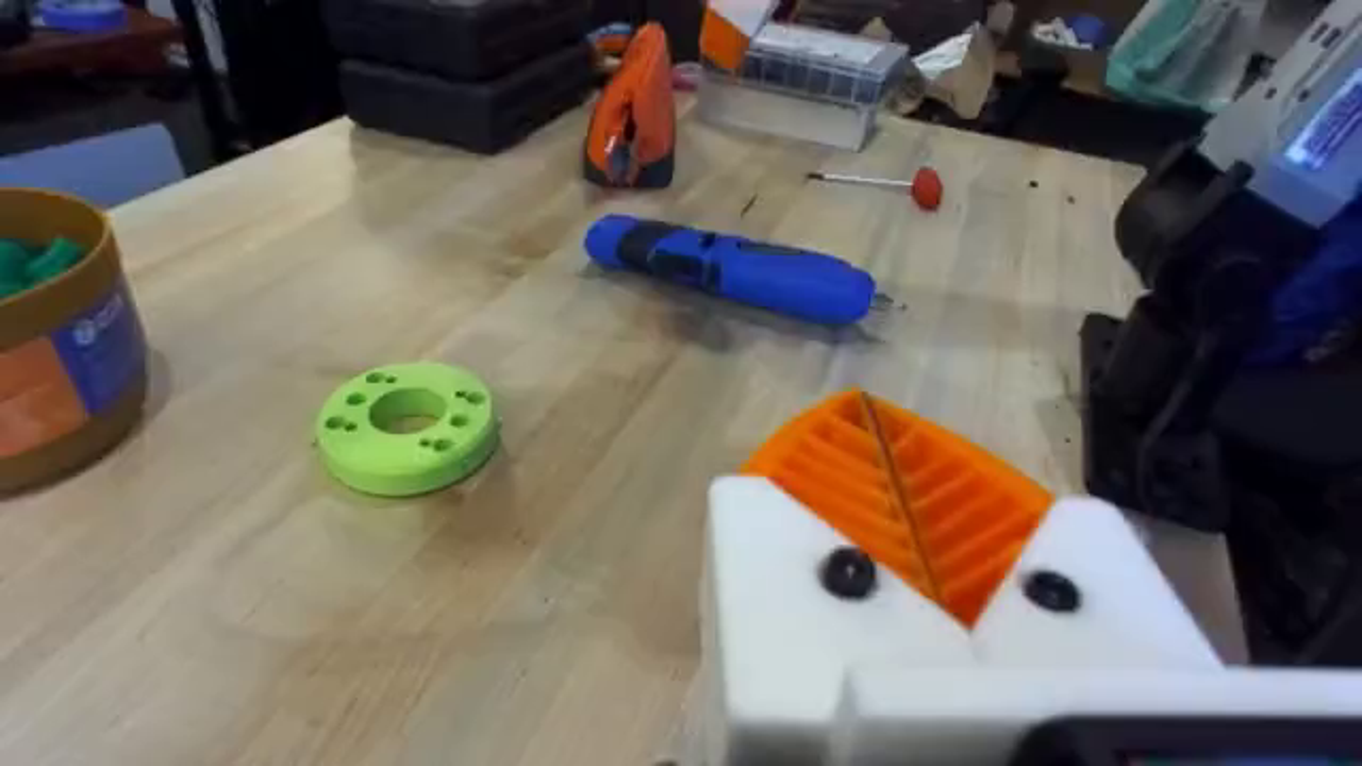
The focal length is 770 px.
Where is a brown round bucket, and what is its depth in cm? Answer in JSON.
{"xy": [73, 343], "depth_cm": 34.2}
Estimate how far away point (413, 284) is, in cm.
53.3
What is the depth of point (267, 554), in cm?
34.4
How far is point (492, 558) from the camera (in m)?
0.352
